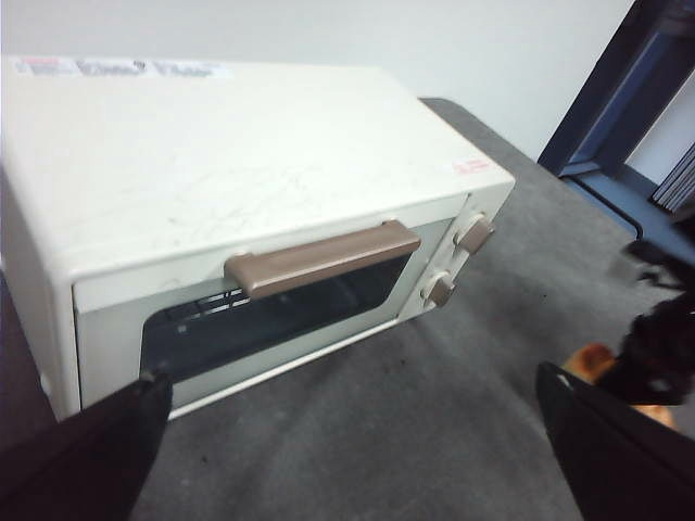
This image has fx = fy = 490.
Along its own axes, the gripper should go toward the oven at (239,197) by 2.7 inches to the left and 0.2 inches up.
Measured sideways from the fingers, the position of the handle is 0.8 inches to the left.
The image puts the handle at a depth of 11.5 inches.
